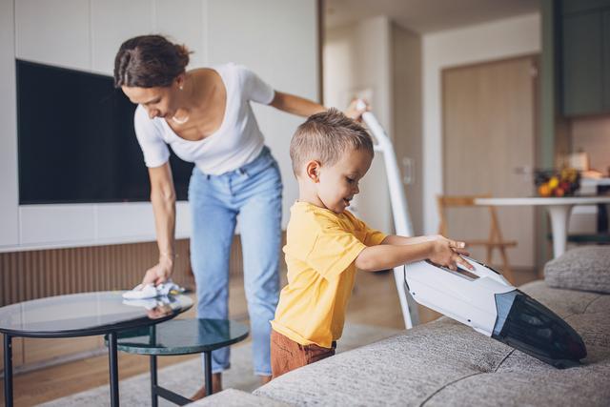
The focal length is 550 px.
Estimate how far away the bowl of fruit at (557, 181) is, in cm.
350.2
